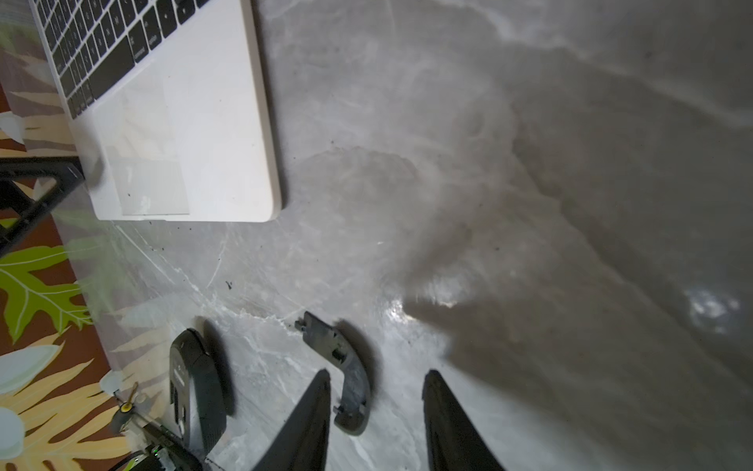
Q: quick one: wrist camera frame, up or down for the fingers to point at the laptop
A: up
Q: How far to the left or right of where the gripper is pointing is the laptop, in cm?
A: left by 13.1
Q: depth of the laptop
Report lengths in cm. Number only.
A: 15.6
